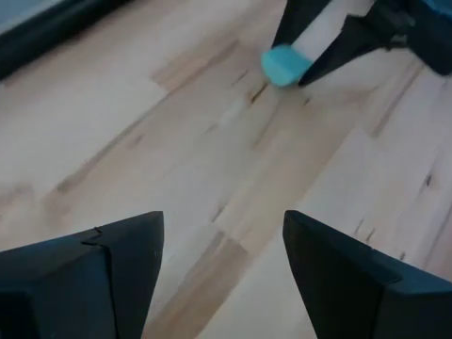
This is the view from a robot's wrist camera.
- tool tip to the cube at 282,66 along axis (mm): 164
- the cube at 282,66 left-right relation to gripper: right
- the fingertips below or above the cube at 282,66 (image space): below
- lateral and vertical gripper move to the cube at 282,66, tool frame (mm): right 60, up 52
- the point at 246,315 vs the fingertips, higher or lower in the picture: lower
